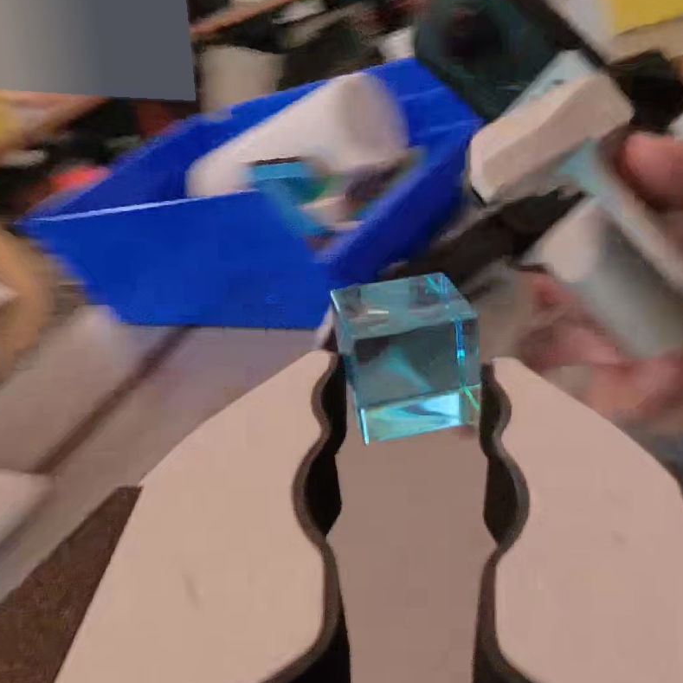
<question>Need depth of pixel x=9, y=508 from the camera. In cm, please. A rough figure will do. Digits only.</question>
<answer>42</answer>
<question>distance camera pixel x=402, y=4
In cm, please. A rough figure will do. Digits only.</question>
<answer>404</answer>
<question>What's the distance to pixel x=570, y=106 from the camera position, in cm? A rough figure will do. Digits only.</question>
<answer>15</answer>
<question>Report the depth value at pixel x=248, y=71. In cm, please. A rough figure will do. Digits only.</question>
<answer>352</answer>
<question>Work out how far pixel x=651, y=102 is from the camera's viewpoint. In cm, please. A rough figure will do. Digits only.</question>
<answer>19</answer>
